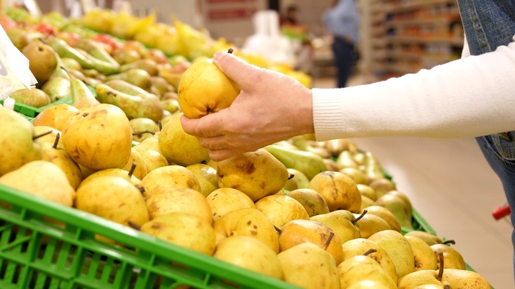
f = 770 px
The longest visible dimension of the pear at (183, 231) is 3.3 inches.
